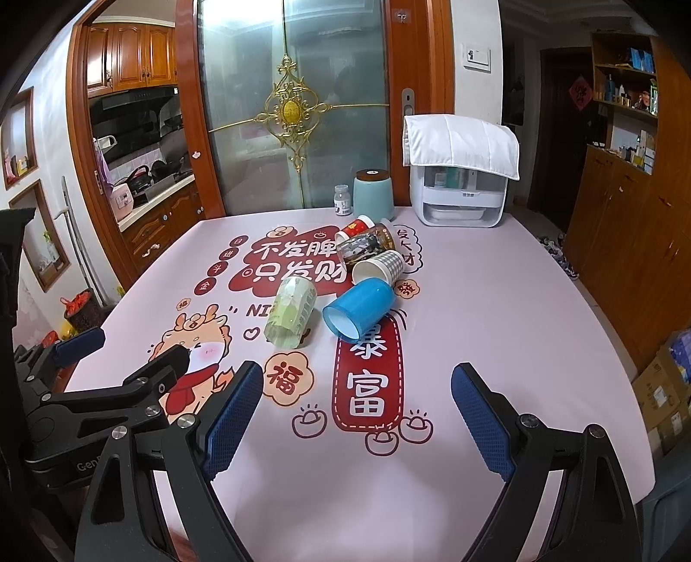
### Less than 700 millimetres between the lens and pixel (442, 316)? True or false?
True

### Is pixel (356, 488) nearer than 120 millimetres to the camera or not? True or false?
False

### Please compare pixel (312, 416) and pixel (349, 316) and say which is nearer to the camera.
Pixel (312, 416) is nearer the lens.

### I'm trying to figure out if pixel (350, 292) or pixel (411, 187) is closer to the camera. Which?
Pretty sure it's pixel (350, 292).

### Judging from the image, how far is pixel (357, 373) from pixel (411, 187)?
Roughly 563 millimetres.

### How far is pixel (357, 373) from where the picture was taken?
It's roughly 359 millimetres from the lens.

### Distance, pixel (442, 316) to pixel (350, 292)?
Estimated: 162 millimetres.

